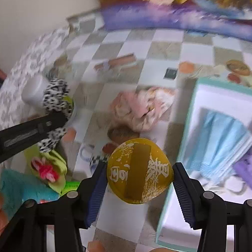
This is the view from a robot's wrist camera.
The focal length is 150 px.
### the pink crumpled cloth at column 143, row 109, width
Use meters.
0.061

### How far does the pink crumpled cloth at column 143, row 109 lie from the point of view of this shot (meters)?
0.204

